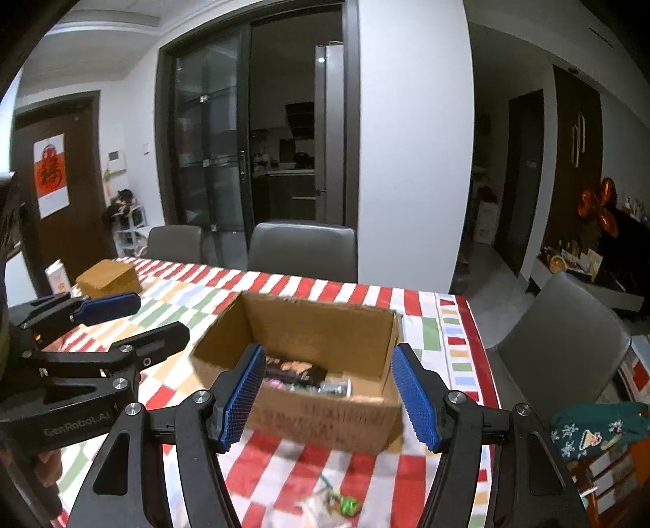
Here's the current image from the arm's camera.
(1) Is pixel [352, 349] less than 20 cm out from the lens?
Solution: no
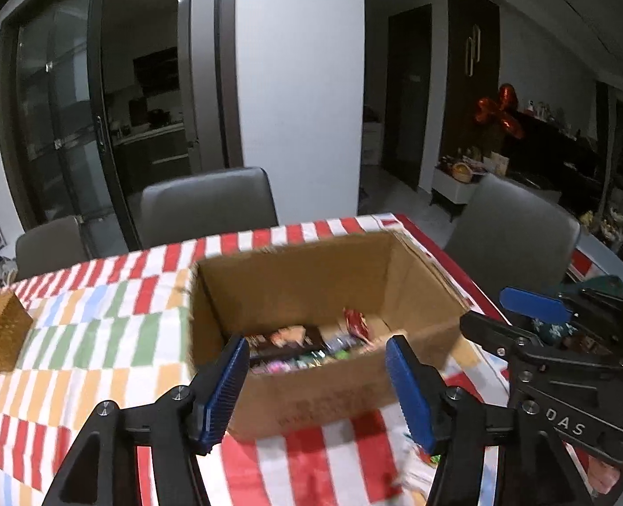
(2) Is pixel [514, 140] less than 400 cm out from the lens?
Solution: yes
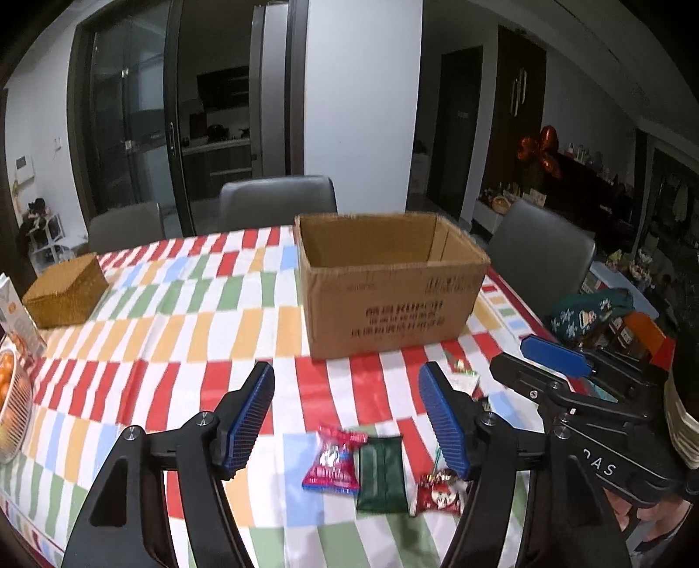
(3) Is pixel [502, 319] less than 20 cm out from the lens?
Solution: no
